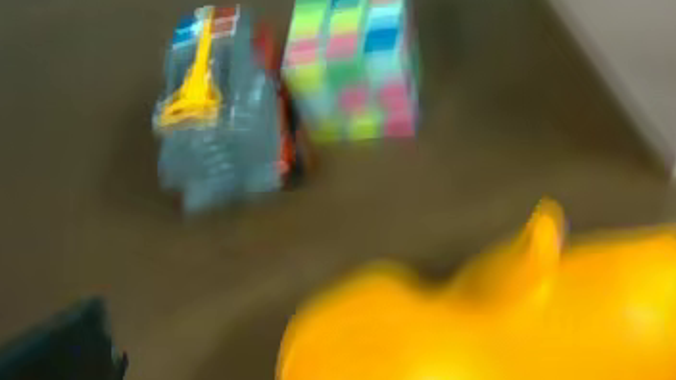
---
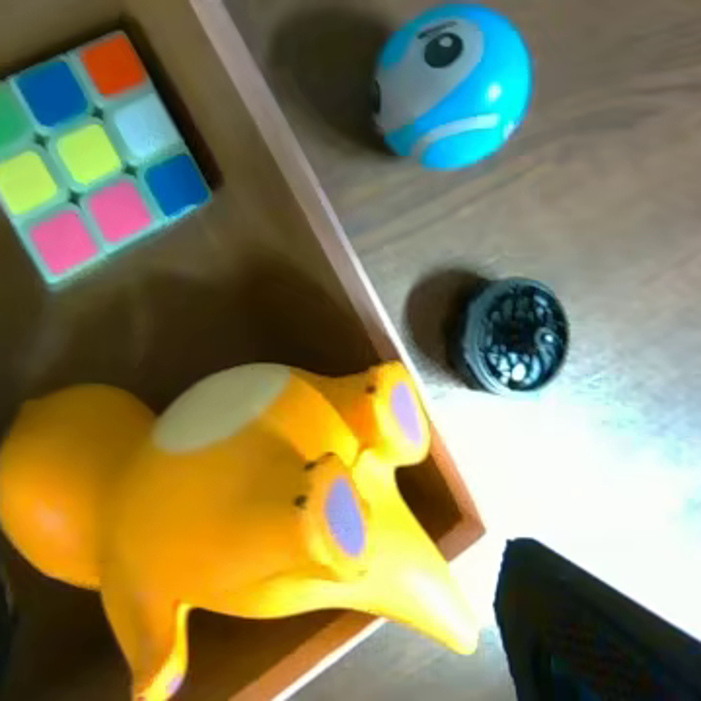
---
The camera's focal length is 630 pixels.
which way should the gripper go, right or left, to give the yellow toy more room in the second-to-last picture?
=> left
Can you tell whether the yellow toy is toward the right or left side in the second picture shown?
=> left
